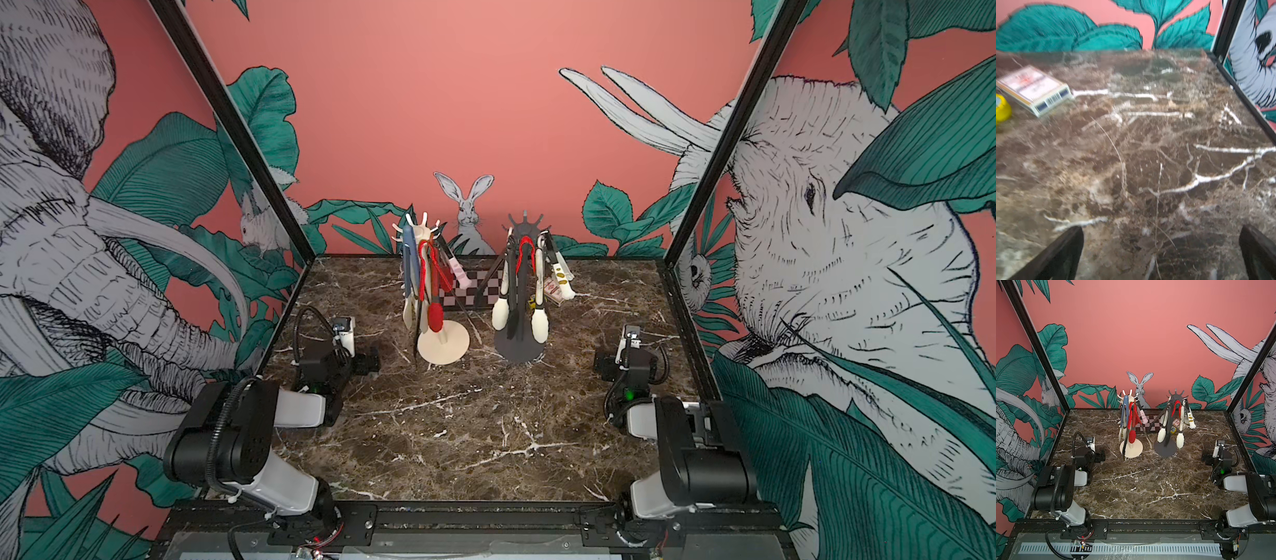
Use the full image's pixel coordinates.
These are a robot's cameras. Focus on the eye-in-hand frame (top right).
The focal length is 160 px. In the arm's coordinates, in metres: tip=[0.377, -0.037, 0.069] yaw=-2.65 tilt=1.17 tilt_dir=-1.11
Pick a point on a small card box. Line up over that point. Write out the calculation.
Small card box: at (1034, 90)
Spot straight below the gripper: (1154, 251)
Gap right in the image ≈ -0.185 m
Gap up in the image ≈ 0.181 m
Image right, in the arm's axes = (cos(yaw), sin(yaw)) = (cos(-2.65), sin(-2.65)) = (-0.882, -0.472)
Image up, in the arm's axes = (-sin(yaw), cos(yaw)) = (0.472, -0.882)
Move = gap right × image right + gap up × image up = -0.185 × (-0.882, -0.472) + 0.181 × (0.472, -0.882) = (0.249, -0.072) m
Target = tip + move = (0.377, -0.037) + (0.249, -0.072) = (0.626, -0.109) m
Length of the move = √(0.249² + (-0.072)²) = 0.259 m
Lined up before moving (within 0.02 m)? 0.259 ≥ 0.02, so no
